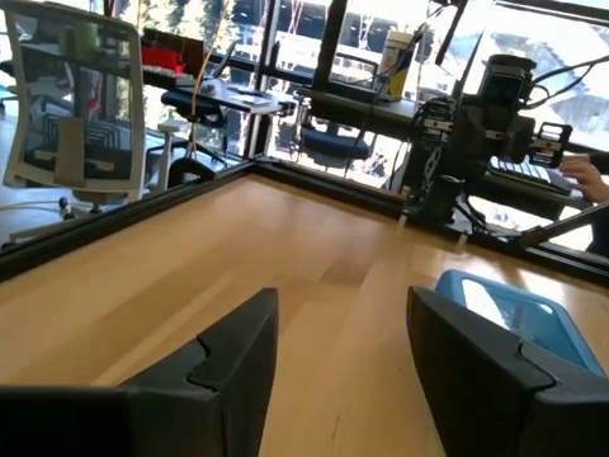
Depth estimate for point column 316, row 34, please.
=> roughly 3.29m
Work out how far point column 127, row 123 is from the camera's viewpoint.
=> roughly 1.56m
Looking at this photo, what's the depth of point column 182, row 212?
=> roughly 0.58m
